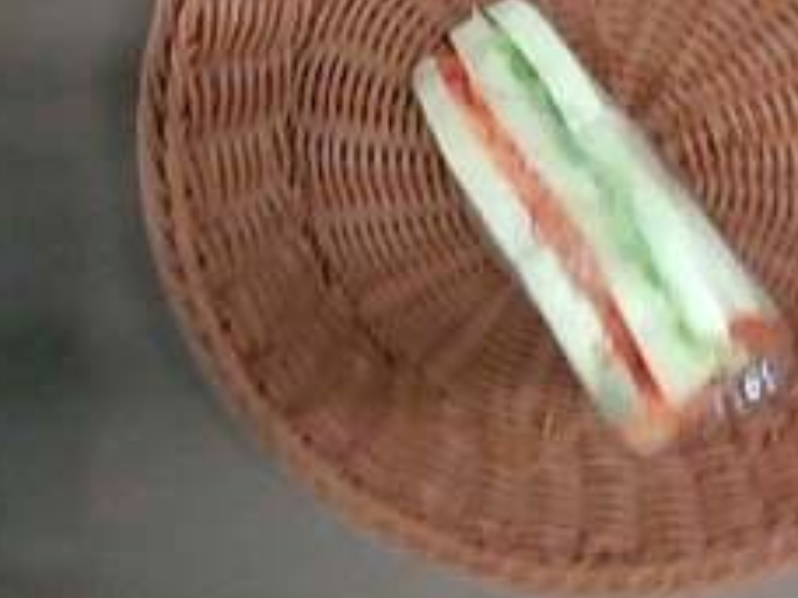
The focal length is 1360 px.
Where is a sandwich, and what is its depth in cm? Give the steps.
Location: (596, 222)
Edge pixels: (511, 276), (668, 171)
Apparent size = sqrt((668 - 511)^2 + (276 - 171)^2) = 189 px
Real size ≈ 5.5 cm
Depth = focal length * real size / apparent size = 1360 * 5.5 / 189 = 39.6 cm
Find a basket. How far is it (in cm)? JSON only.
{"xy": [229, 239], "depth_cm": 45.6}
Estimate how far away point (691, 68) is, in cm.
44.6
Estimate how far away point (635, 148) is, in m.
0.402
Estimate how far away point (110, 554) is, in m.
0.547
